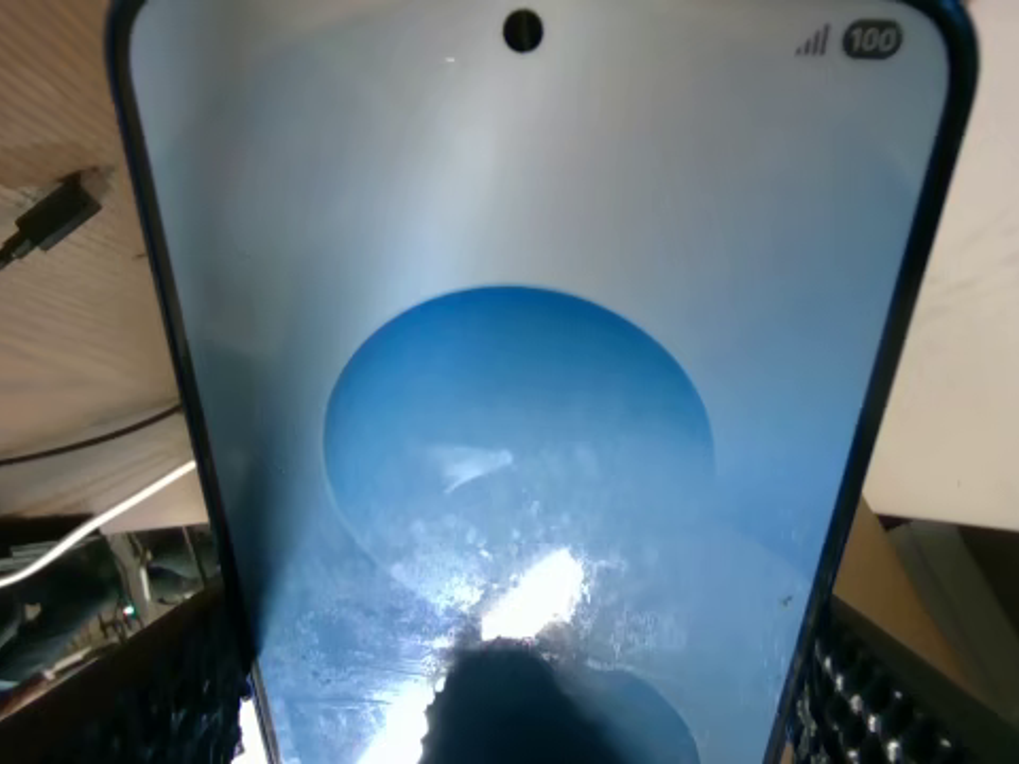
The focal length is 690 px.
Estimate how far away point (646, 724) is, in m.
0.093
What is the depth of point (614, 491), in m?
0.076
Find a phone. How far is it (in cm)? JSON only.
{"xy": [544, 221], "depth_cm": 6.5}
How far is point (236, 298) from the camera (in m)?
0.070
